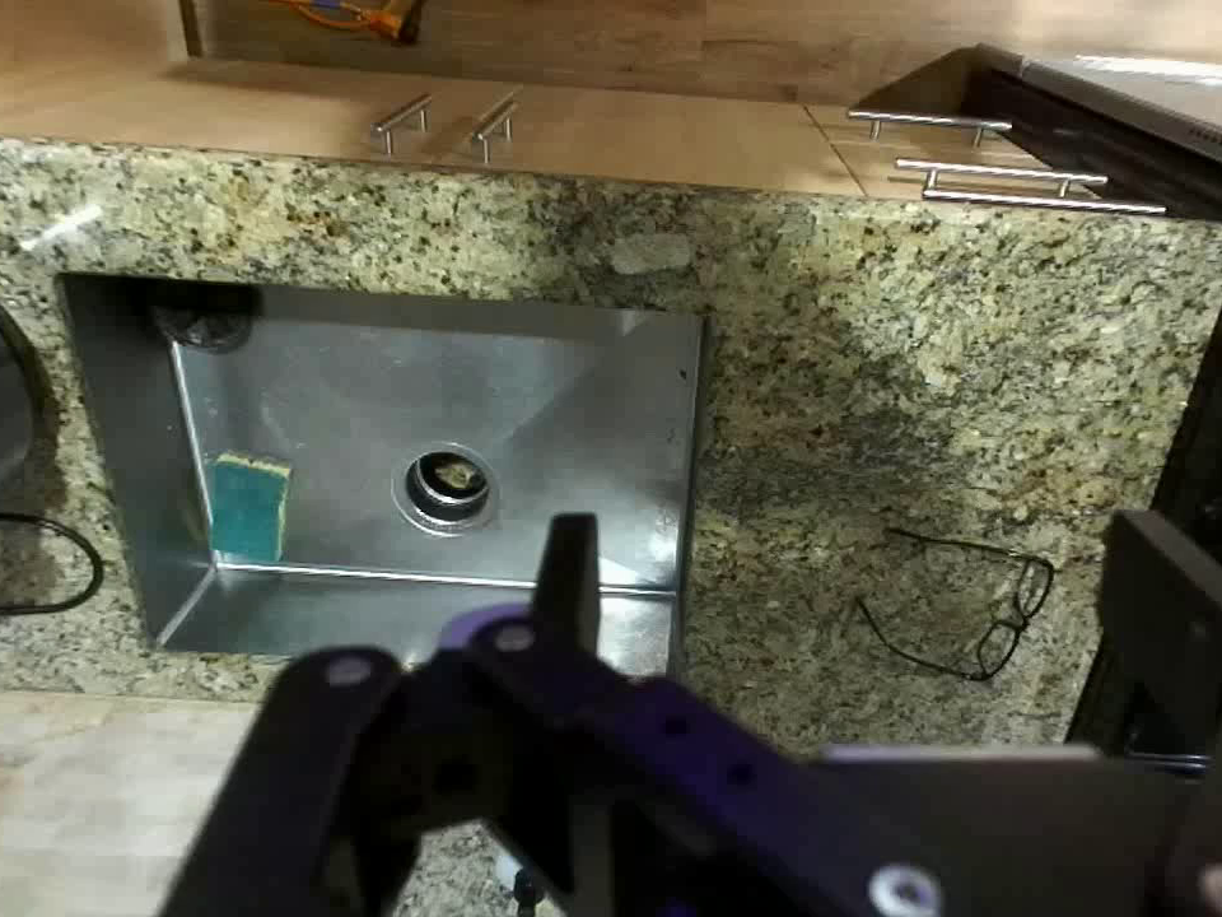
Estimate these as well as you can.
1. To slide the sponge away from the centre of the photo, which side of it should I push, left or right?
Right
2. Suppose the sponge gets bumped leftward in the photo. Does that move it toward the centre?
No
